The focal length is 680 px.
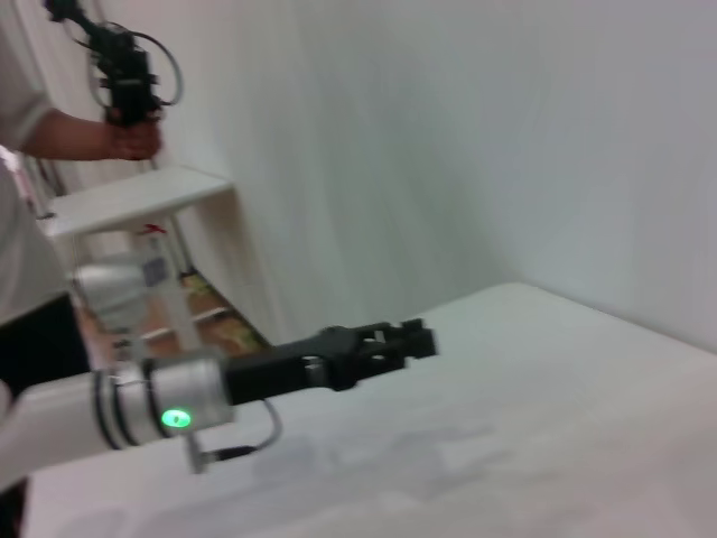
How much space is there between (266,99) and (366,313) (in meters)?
0.519

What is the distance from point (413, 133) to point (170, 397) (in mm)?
616

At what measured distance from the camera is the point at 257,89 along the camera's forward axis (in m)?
1.500

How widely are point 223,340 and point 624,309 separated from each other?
1941mm

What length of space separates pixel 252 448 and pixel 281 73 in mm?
980

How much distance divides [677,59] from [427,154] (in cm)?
42.2

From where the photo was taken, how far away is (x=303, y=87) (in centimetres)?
126.0

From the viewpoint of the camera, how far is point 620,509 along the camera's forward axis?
457mm

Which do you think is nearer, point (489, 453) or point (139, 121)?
point (489, 453)

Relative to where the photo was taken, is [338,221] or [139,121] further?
[338,221]

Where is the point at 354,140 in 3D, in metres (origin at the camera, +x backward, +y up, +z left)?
(-1.136, 0.218, 0.019)

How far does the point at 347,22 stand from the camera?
1.024m

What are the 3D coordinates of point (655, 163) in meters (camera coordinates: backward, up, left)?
(-0.613, 0.097, -0.260)

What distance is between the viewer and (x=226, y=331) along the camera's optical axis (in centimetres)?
255.0

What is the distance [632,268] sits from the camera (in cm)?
68.3

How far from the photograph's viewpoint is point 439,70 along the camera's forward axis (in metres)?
0.853

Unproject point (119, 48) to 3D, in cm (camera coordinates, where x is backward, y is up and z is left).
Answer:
(-98.2, 31.8, 35.4)

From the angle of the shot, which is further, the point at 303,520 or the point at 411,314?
the point at 411,314

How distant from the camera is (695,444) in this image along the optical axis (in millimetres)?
503

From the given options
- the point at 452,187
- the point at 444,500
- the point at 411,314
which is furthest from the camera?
the point at 411,314

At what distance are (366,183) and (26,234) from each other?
54.3 cm

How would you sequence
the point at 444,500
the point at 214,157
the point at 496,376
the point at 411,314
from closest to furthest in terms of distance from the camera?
the point at 444,500, the point at 496,376, the point at 411,314, the point at 214,157

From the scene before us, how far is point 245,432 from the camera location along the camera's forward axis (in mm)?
638
